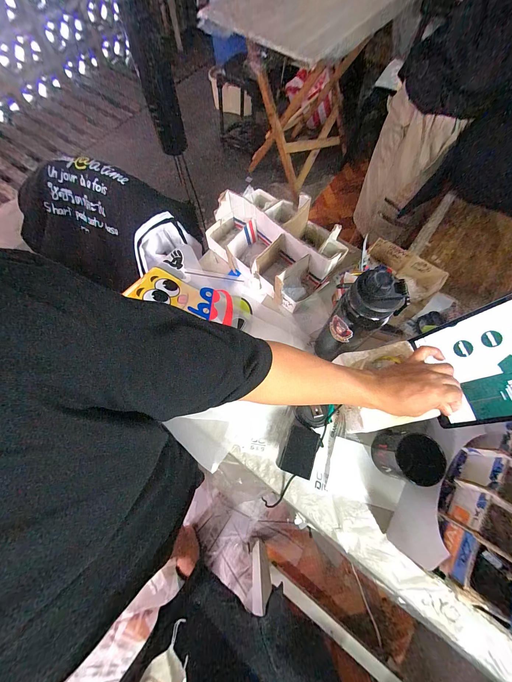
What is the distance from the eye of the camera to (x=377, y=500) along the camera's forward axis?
1.562 feet

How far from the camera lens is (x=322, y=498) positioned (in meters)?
0.48

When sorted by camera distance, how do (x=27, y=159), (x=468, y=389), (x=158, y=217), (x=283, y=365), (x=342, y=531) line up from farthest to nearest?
1. (x=27, y=159)
2. (x=158, y=217)
3. (x=342, y=531)
4. (x=468, y=389)
5. (x=283, y=365)

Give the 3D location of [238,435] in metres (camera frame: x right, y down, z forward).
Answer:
(-0.036, 0.192, 0.513)

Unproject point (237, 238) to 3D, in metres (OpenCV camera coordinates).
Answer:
(-0.047, -0.258, 0.636)

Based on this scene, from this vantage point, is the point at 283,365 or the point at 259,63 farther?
the point at 259,63

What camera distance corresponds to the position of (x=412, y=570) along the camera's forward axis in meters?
0.44

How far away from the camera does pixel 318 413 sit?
19.48 inches

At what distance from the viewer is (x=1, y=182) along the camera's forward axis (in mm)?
1892

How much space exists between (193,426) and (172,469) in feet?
0.31

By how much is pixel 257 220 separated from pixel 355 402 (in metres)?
0.49

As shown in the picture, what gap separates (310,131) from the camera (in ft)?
6.83

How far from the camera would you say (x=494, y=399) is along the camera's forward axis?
0.37 m

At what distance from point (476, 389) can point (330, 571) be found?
105.6cm

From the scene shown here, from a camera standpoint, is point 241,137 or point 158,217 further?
point 241,137

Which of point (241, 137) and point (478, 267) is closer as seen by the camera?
point (478, 267)

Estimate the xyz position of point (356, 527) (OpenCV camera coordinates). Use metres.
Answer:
(0.182, 0.338, 0.459)

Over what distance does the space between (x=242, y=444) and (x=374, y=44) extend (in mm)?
2271

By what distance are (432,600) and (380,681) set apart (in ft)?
2.12

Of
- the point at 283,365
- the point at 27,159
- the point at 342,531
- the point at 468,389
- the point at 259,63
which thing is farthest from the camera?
the point at 27,159

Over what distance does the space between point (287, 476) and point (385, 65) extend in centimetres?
230.3

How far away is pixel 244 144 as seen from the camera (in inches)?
85.22

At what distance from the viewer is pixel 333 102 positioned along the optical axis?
5.878 ft
